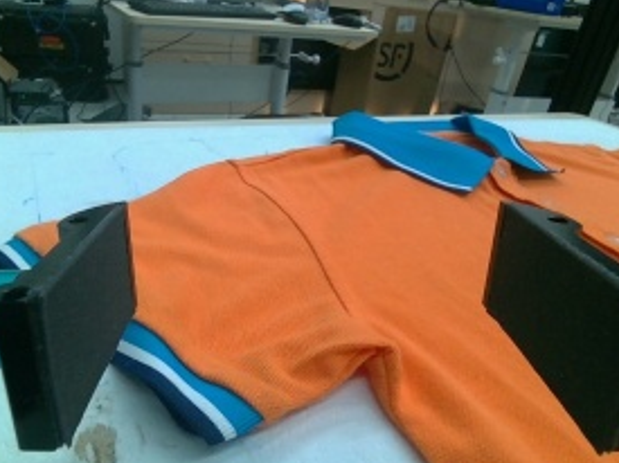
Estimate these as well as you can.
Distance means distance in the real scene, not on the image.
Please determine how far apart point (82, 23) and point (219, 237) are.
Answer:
259.1cm
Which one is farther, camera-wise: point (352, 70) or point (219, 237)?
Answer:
Point (352, 70)
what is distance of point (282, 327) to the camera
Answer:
19.4cm
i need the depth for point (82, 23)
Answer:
234.8cm
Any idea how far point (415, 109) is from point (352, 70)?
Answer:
43.8cm
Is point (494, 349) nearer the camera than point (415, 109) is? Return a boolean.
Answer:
True
